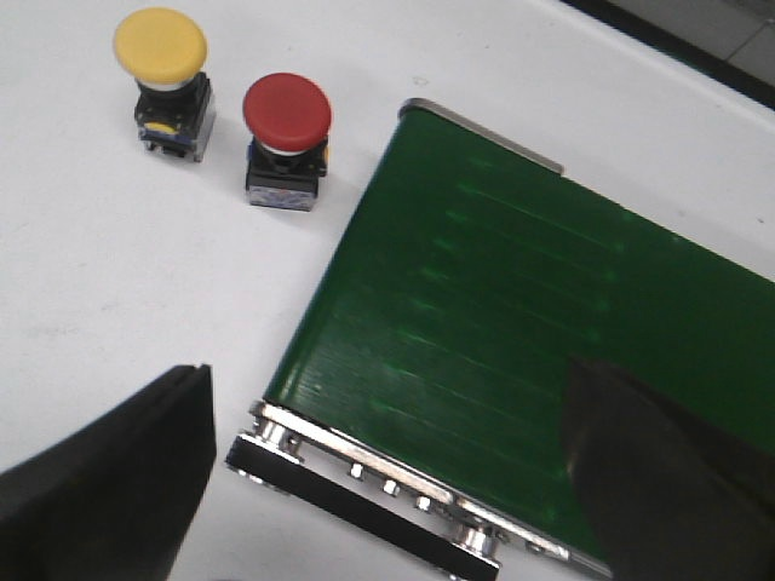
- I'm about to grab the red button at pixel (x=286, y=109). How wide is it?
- I'd put it at 3.9 centimetres.
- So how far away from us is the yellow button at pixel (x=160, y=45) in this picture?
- Somewhere near 25.9 centimetres.
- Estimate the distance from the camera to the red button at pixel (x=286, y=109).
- Roughly 26.1 centimetres from the viewpoint.
